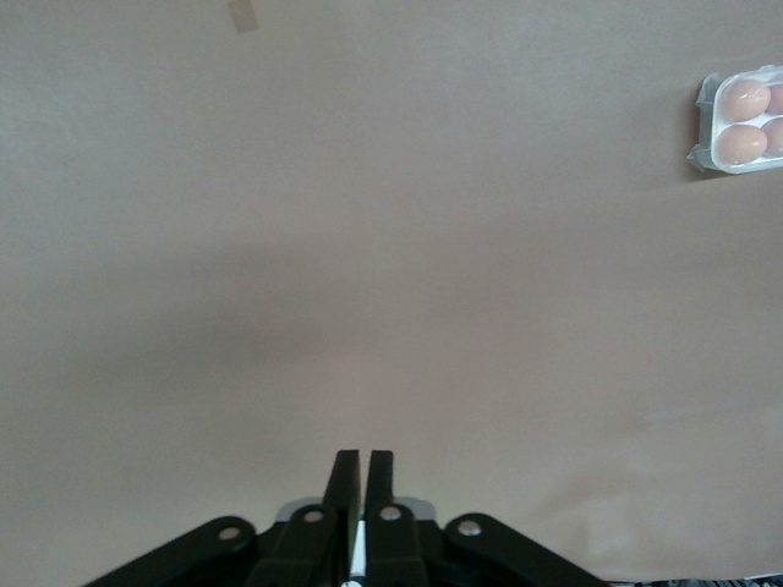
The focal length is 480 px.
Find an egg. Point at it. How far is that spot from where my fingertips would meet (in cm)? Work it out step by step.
Where the fingertips would meet: at (365, 477), depth ~ 16.4 cm
Egg: at (746, 98), depth ~ 47.7 cm
Ahead = object depth - fingertip depth = 47.7 - 16.4 = 31.3 cm
Right of the fingertips ~ 36.7 cm
Down from the fingertips ~ -26.6 cm
Straight-line distance = sqrt(ahead**2 + right**2 + down**2) = sqrt(31.3**2 + 36.7**2 + (-26.6)**2) = 55.1 cm
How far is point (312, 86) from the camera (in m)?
0.50
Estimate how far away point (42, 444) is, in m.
0.61
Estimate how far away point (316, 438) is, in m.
0.64
